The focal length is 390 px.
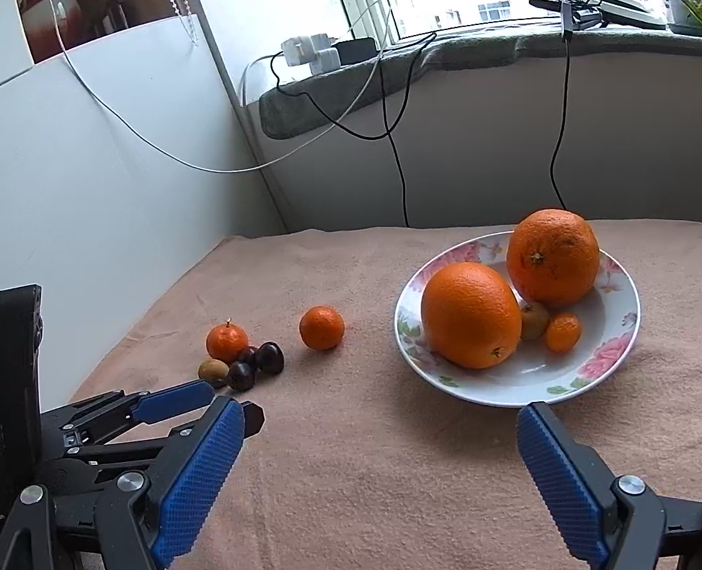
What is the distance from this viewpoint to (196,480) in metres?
0.077

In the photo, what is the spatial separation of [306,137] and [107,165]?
0.312 metres

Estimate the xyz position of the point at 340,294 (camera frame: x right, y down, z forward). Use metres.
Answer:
(-0.010, 0.009, 0.377)

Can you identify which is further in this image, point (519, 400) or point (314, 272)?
point (314, 272)

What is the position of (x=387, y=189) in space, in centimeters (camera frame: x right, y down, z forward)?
(5.4, -14.7, 57.5)

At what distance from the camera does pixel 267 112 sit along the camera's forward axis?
0.583m

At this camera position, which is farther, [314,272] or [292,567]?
[314,272]

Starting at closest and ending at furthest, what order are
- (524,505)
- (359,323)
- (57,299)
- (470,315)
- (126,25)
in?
(524,505) → (470,315) → (359,323) → (57,299) → (126,25)

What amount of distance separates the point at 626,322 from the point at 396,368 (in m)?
0.168

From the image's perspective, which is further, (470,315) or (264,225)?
(264,225)

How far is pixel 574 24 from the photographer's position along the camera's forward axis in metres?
0.340

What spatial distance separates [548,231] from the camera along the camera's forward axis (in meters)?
0.237

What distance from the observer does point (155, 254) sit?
49.4 cm

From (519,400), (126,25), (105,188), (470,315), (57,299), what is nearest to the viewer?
(519,400)

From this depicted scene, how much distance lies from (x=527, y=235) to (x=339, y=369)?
0.573 ft

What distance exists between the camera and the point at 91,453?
0.137 meters

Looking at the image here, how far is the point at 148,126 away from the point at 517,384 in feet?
1.804

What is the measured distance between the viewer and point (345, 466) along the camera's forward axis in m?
0.221

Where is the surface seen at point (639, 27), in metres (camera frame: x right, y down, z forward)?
(0.498, -0.472, 0.417)

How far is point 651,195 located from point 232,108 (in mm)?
674

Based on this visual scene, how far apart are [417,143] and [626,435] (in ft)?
1.475

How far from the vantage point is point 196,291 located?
19.52 inches

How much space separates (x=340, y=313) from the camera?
0.354m
